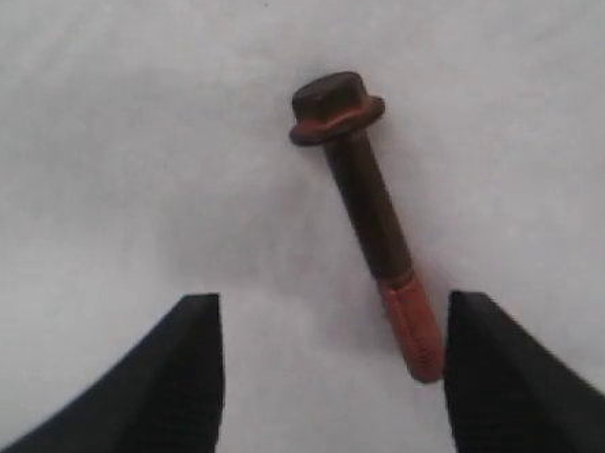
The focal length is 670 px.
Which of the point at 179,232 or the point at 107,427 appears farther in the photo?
the point at 179,232

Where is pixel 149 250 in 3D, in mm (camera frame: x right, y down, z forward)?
(-35, 5, 156)

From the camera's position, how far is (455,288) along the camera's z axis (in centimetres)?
15.6

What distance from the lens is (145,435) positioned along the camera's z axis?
0.077m

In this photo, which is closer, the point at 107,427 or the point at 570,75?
the point at 107,427

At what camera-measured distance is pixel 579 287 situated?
0.154 metres

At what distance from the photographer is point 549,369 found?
92 mm

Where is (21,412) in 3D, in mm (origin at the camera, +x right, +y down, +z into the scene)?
(-67, 44, 171)

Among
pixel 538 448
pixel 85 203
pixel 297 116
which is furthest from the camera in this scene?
pixel 85 203

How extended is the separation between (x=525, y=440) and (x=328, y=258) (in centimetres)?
8.1

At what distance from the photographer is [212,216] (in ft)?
0.502

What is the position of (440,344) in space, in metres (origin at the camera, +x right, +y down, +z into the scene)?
(0.031, 0.026, 0.152)

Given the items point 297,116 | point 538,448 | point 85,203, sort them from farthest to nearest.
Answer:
1. point 85,203
2. point 297,116
3. point 538,448

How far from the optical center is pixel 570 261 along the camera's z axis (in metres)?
0.152

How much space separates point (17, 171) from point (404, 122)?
8.6cm

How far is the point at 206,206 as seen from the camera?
0.500 ft

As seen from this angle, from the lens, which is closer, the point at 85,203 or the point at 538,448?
the point at 538,448

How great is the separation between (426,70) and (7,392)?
0.406 feet

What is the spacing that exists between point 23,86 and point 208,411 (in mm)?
83

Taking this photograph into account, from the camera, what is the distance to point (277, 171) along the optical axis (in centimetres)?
14.9

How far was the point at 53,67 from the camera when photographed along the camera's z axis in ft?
0.474

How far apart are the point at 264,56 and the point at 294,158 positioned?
23mm

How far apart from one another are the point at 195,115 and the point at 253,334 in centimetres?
5.3
